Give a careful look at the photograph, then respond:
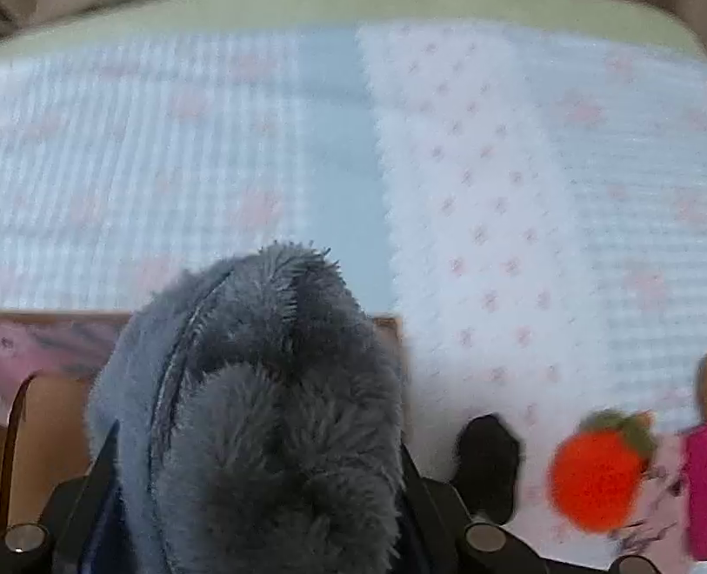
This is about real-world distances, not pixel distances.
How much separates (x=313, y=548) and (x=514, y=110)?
0.512 m

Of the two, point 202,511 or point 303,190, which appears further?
point 303,190

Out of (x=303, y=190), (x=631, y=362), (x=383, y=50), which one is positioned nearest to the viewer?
(x=631, y=362)

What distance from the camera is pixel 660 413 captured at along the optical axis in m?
0.369

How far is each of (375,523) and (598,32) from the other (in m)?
0.695

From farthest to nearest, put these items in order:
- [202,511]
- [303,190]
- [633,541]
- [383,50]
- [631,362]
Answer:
[383,50]
[303,190]
[631,362]
[633,541]
[202,511]

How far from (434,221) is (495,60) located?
0.769 ft

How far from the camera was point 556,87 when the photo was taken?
52.5 cm

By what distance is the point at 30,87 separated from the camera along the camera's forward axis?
542 millimetres

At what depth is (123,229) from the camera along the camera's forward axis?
0.442m

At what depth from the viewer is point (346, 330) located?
97 mm

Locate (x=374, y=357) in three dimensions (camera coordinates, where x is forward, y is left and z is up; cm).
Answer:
(9.6, -0.4, -1.3)

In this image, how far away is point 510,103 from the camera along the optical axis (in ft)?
1.678

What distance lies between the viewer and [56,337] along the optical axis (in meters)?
0.317

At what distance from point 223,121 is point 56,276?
221mm

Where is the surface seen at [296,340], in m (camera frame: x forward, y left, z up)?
(0.094, 0.010, -0.009)

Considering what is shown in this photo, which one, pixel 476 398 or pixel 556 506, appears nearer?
pixel 556 506

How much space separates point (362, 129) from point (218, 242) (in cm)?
17.6

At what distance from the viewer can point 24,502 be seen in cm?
31.4

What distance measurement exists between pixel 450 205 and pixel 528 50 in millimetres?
255

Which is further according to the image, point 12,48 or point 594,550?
point 12,48

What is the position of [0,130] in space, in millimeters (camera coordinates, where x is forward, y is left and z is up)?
(510, 407, 190)

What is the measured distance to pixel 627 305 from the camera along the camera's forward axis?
0.411 m
